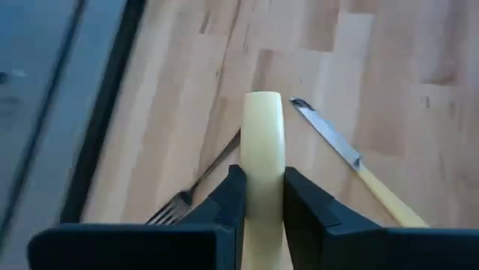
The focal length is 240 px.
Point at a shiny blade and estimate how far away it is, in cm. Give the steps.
Location: (337, 141)
Opposite edges: (294, 97), (358, 164)
Size in pixels = √((358 - 294)² + (164 - 97)²) = 93 px
Actual size ≈ 10.5 cm
Depth = focal length × actual size / size in pixels = 240 × 10.5 / 93 = 27.1 cm
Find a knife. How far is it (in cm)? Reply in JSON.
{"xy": [403, 214], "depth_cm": 24.4}
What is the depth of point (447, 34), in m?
0.27
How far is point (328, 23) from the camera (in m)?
0.30
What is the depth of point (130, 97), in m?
0.36
